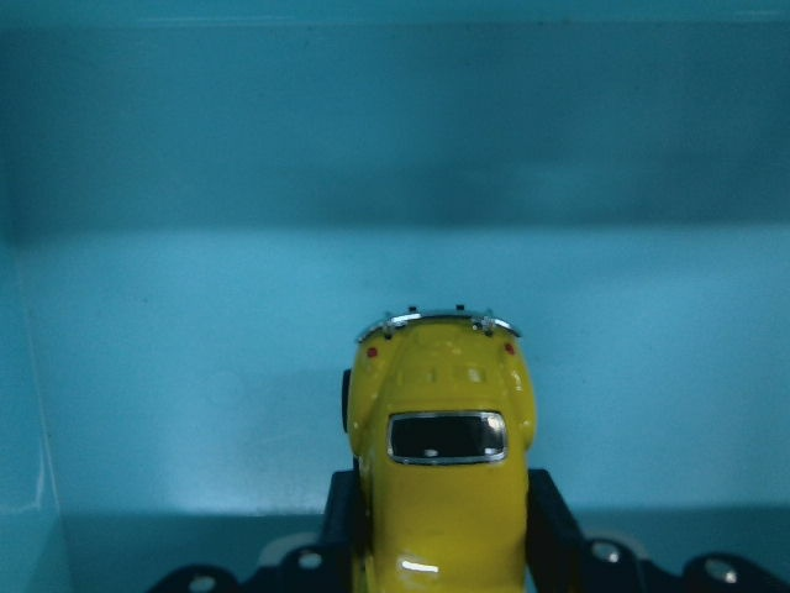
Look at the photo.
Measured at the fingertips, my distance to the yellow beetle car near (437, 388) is 2 inches.
